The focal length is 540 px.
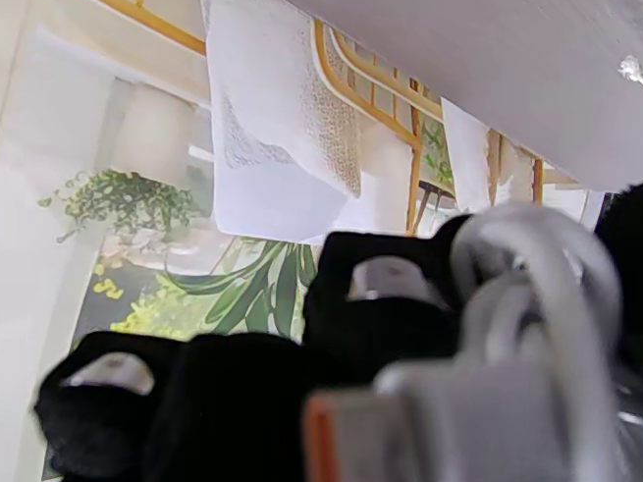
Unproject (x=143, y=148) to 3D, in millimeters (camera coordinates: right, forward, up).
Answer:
(-135, 401, 70)

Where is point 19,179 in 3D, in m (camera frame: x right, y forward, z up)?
(-0.199, 0.342, 0.041)

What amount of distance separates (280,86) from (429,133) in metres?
0.24

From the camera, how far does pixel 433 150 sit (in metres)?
0.66

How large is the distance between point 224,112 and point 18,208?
0.575 ft

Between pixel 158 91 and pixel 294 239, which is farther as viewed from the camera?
pixel 294 239

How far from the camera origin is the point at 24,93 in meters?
0.33

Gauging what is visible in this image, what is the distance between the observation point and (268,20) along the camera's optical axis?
0.46m

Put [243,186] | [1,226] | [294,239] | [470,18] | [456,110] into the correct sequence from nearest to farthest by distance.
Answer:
[1,226] < [470,18] < [243,186] < [294,239] < [456,110]

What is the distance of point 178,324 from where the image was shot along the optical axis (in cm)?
46.5

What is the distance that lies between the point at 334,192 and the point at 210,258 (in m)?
0.15

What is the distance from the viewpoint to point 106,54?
36.7 cm

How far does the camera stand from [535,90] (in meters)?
0.49

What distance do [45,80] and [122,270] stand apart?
0.491 ft

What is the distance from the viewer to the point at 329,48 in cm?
51.1

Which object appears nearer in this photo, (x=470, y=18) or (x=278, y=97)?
(x=470, y=18)

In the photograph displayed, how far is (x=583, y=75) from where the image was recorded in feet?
1.44

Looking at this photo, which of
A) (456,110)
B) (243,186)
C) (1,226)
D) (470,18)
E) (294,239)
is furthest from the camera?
(456,110)

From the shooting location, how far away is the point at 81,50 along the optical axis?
0.36 meters

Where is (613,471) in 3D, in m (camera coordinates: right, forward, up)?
(0.030, 0.057, -0.024)

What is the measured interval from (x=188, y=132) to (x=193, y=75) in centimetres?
4.4

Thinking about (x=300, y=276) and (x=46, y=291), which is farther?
(x=300, y=276)

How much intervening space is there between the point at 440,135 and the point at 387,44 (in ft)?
0.73
